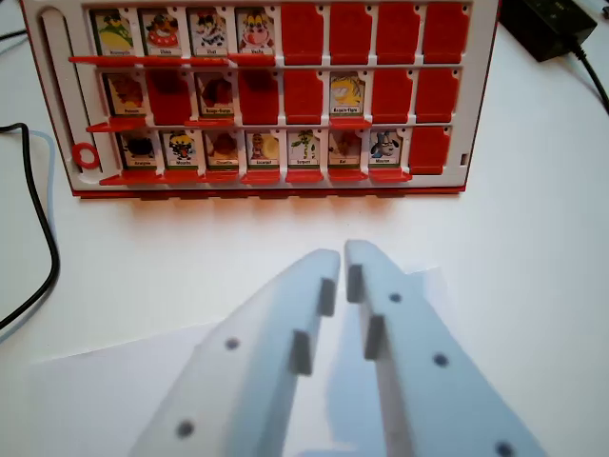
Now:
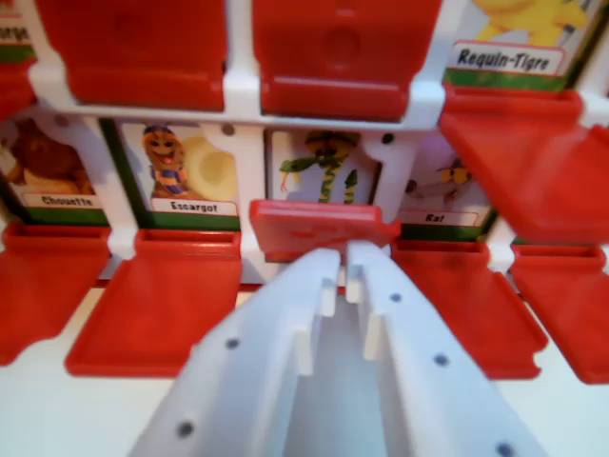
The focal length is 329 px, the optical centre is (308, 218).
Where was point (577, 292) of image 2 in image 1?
[386, 175]
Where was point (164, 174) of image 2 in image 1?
[256, 150]
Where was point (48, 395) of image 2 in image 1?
[206, 238]
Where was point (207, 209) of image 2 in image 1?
[268, 163]
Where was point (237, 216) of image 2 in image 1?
[278, 164]
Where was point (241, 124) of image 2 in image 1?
[280, 128]
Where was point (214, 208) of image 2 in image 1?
[270, 162]
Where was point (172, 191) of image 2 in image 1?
[257, 156]
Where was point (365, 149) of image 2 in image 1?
[314, 135]
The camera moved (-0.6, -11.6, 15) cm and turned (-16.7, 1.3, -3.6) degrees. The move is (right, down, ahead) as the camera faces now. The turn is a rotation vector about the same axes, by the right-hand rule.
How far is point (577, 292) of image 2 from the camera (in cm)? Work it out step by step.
Same point in image 1: (386, 175)
Lens distortion: small
With the camera's turn undone = (386, 175) rotated by (16.7, -1.3, 3.6) degrees = (390, 77)
Disparity in y = 77 - 292 = -215 px
Pixels from centre = 77 - 218 = -141 px
Depth = (focal length * move down - pixels from centre * move ahead) / disparity = (329 * (-11.6) - (-141) * 15) / (-215) = (-3816.4 - (-2115)) / (-215) = -1701.4 / (-215) = 7.9 cm
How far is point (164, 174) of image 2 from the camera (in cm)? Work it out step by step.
Same point in image 1: (256, 150)
Lens distortion: small
With the camera's turn undone = (256, 150) rotated by (16.7, -1.3, 3.6) degrees = (250, 36)
Disparity in y = 36 - 174 = -138 px
Pixels from centre = 36 - 218 = -182 px
Depth = (focal length * move down - pixels from centre * move ahead) / disparity = (329 * (-11.6) - (-182) * 15) / (-138) = (-3816.4 - (-2730)) / (-138) = -1086.4 / (-138) = 7.9 cm
